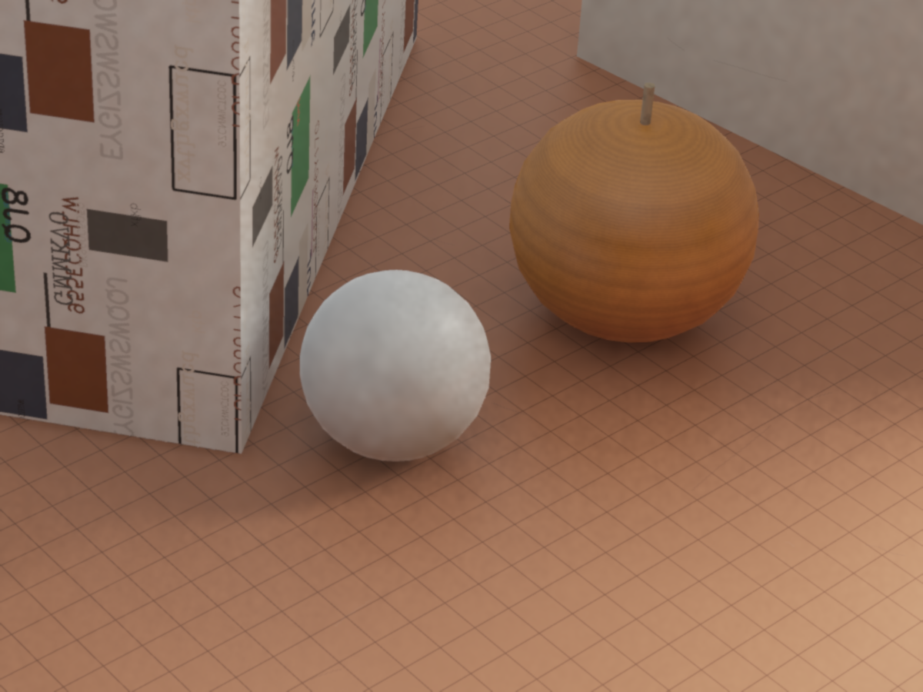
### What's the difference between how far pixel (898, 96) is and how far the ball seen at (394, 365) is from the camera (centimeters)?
10.6 centimetres

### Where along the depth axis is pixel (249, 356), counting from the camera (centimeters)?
51.6 centimetres

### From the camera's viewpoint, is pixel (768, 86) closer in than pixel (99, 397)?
No

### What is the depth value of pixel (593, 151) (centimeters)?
53.7 centimetres

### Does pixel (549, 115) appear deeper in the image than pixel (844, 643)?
Yes

